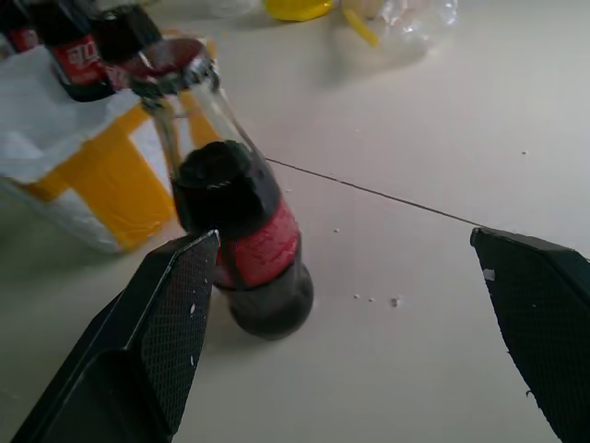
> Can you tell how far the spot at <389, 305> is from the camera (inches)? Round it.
About 9 inches from the camera.
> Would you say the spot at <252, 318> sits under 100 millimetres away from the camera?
no
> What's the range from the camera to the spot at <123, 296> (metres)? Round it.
I'd say 0.07 metres.
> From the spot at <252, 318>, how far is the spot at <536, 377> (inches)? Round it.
I'd say 6 inches.
